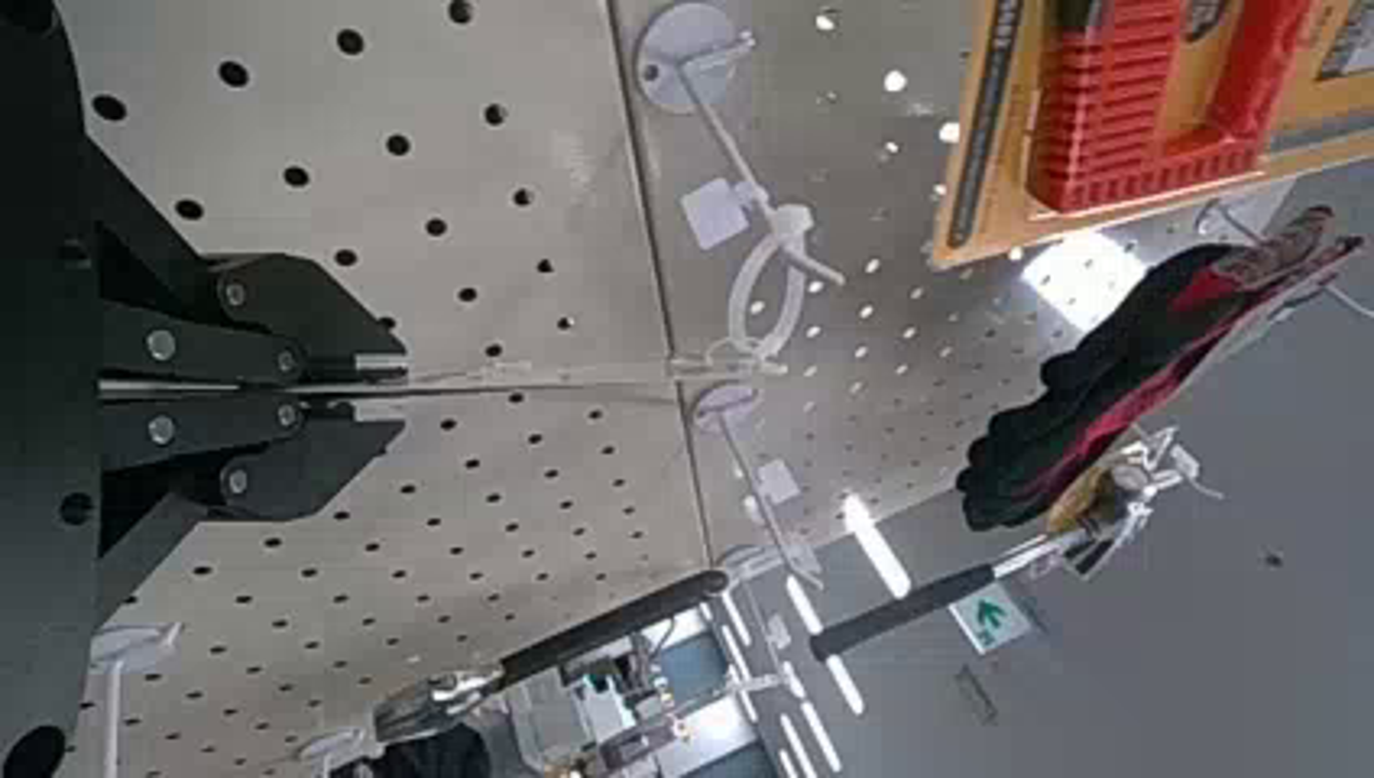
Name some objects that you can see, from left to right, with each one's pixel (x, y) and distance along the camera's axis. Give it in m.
1. white pegboard hook: [118, 649], 0.297 m
2. white pegboard hook: [688, 56], 0.214 m
3. white pegboard hook: [721, 410], 0.347 m
4. packaged red tool: [1077, 115], 0.169 m

